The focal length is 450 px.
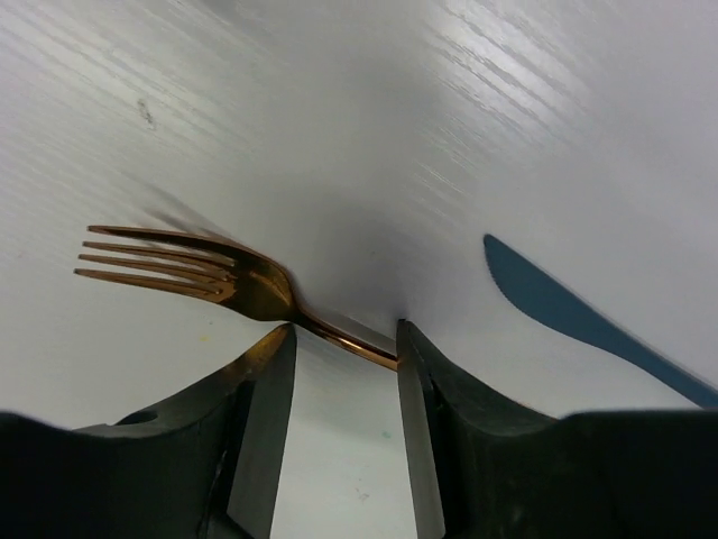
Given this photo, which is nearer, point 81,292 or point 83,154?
point 83,154

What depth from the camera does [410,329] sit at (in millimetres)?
133

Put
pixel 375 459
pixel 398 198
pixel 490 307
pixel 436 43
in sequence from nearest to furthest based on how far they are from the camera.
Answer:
pixel 436 43 < pixel 398 198 < pixel 490 307 < pixel 375 459

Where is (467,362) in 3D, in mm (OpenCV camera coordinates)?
(39, 33, 165)

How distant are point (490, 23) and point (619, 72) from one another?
0.116ft

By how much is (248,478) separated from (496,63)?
10.9cm

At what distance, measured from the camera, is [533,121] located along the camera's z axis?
4.61 inches

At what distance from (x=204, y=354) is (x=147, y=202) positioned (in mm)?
62

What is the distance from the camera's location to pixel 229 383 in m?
0.091

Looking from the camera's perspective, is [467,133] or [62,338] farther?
[62,338]

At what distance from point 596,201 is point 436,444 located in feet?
0.312

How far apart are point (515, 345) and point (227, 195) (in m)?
0.111

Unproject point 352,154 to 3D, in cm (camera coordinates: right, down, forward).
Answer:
(-0.2, -3.3, 12.4)

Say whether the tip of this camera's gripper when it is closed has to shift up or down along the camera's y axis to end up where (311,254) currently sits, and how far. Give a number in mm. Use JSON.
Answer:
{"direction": "up", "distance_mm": 25}

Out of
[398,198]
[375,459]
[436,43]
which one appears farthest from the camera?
[375,459]

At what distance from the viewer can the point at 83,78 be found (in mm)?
115

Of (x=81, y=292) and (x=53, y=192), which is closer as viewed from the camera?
(x=53, y=192)

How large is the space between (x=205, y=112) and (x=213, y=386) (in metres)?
0.073

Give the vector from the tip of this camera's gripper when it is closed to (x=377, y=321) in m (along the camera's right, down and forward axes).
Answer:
(0.011, -0.002, 0.007)

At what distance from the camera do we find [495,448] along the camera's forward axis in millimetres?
44

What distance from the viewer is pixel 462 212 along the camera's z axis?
0.434ft

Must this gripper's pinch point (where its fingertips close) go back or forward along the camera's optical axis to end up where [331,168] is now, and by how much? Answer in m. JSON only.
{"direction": "back", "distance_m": 0.023}

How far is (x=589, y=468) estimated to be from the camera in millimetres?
31

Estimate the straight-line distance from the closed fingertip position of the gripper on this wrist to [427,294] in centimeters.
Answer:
3.0

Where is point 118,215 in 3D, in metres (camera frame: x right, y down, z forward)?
(-0.075, -0.018, 0.137)

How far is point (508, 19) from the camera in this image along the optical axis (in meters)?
0.105

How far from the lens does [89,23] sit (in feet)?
0.355
